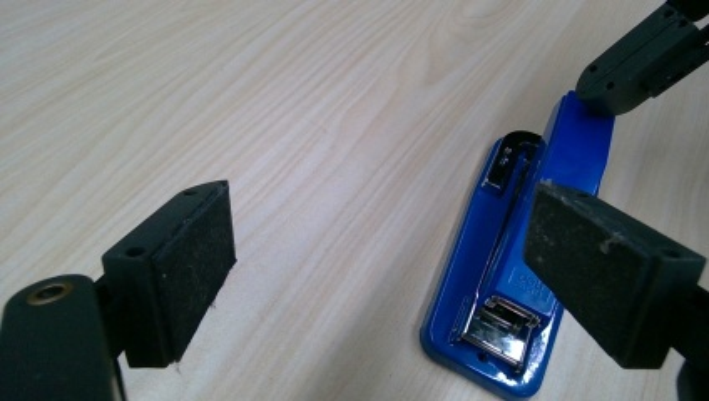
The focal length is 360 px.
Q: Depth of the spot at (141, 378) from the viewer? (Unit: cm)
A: Close to 14 cm.
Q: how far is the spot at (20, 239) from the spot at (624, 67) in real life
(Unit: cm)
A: Somewhere around 28 cm.
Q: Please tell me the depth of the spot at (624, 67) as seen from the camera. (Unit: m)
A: About 0.15 m.
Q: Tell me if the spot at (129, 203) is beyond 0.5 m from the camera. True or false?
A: false
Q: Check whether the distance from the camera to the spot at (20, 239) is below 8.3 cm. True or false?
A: false
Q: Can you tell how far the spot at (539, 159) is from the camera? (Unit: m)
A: Somewhere near 0.16 m.
